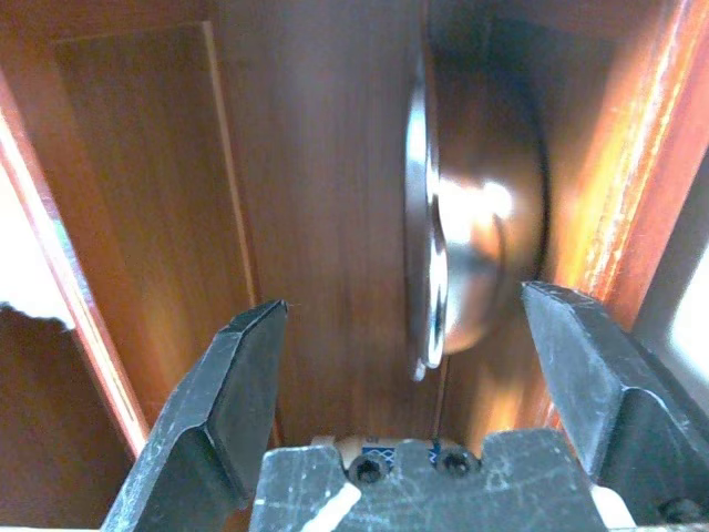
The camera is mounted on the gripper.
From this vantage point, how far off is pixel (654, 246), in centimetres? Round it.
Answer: Close to 10 centimetres.
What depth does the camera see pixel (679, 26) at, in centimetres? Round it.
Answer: 8 centimetres or so.
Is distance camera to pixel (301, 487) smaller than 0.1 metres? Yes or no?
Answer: yes
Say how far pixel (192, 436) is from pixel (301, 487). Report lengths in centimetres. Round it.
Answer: Around 2 centimetres, point to point.
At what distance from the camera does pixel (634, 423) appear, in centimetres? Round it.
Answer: Around 7 centimetres.
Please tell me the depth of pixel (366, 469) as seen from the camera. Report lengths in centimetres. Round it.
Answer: It's roughly 7 centimetres from the lens.
